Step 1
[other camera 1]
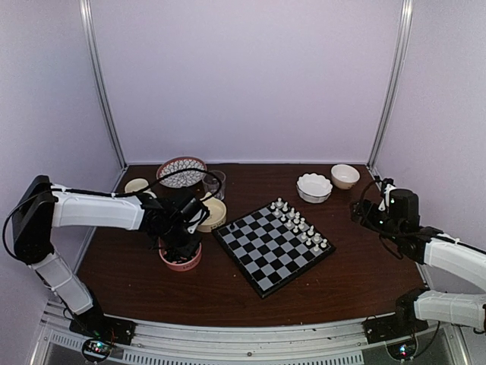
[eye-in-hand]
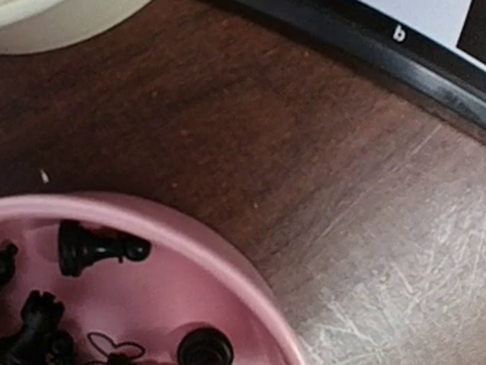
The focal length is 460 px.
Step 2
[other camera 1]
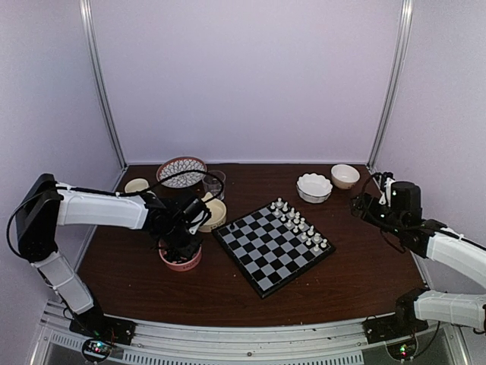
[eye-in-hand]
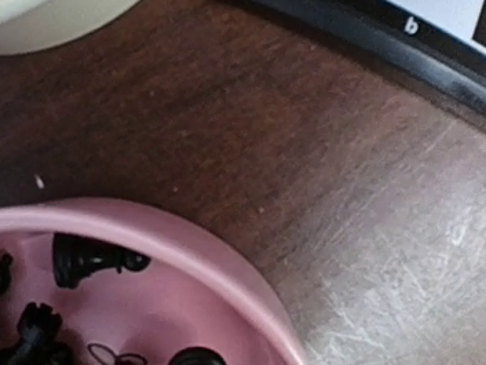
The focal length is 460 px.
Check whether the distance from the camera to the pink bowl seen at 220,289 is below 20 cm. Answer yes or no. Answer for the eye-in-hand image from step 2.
Yes.
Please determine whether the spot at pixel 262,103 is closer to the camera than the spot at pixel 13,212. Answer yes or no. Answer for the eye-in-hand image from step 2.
No.
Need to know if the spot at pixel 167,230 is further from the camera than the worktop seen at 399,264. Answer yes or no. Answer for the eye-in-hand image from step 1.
No.
